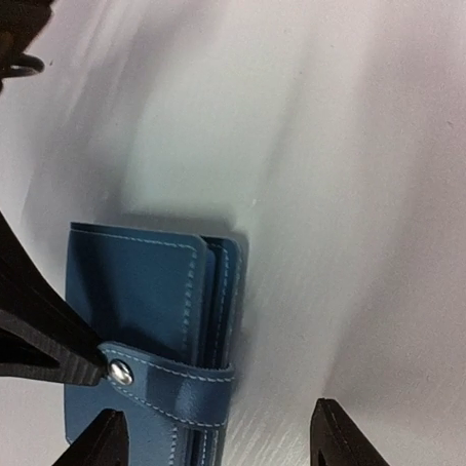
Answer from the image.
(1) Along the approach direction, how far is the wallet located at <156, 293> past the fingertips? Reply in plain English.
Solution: Measured along the approach axis, the fingertips are short of the wallet located at <156, 293> by 3.4 centimetres.
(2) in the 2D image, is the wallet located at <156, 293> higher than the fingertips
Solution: Yes.
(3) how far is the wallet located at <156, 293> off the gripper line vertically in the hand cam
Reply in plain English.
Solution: In the tool frame, the up-or-down offset from the tool line to the wallet located at <156, 293> is 2.5 centimetres up.
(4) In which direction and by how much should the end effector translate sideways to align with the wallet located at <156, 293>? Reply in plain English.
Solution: The sideways correction needed to align the end effector with the wallet located at <156, 293> is 1.7 centimetres to the left.
